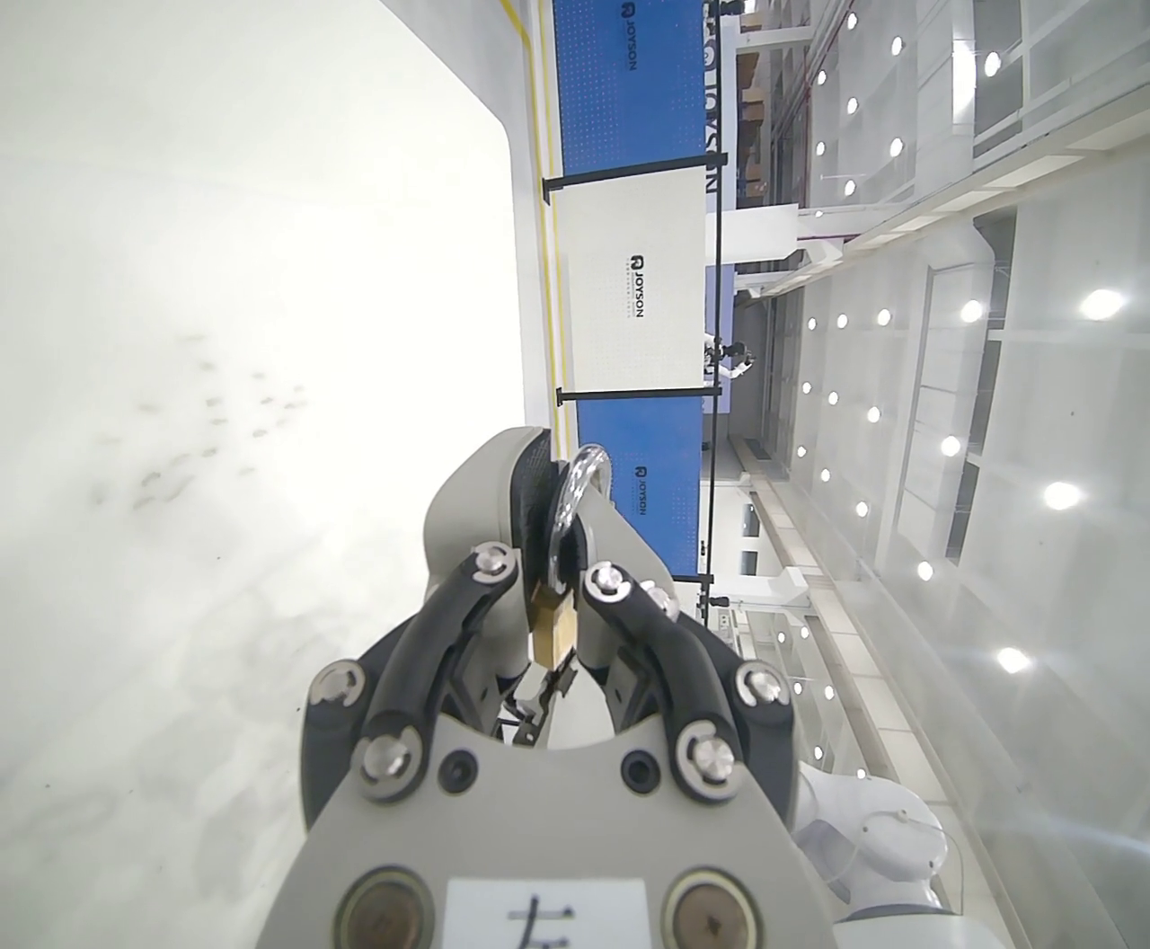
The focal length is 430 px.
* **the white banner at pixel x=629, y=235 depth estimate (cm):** 304.6
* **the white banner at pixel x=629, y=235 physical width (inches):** 40.2
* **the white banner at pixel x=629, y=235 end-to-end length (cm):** 147.9
